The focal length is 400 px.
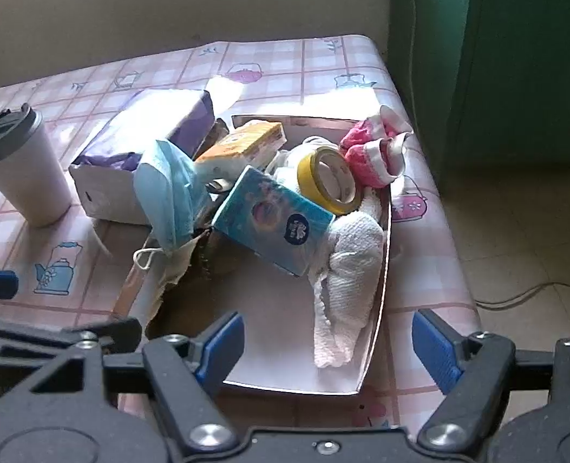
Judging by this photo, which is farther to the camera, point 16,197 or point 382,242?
point 16,197

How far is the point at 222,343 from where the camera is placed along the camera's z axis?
0.108 meters

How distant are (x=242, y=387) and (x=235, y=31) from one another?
121.8 centimetres

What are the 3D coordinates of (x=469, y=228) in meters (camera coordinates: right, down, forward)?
(0.430, -0.006, 0.873)

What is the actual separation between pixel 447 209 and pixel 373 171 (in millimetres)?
662

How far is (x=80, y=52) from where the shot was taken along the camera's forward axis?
118.6 cm

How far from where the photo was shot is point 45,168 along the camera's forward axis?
359mm

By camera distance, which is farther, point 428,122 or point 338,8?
point 338,8

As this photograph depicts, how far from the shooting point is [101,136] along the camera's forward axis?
0.359 m

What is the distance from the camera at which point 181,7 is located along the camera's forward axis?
1.121 meters

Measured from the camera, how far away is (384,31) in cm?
121.4

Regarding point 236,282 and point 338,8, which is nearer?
point 236,282

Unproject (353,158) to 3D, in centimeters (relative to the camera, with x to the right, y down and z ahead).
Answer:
(5.9, -6.3, 34.2)

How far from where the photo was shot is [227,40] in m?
1.221

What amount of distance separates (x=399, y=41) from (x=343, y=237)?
3.484 feet

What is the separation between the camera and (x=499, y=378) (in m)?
0.069

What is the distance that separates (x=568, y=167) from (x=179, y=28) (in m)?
1.298

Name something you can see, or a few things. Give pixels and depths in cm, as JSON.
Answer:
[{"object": "white cloth", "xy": [348, 274], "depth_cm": 27.4}]
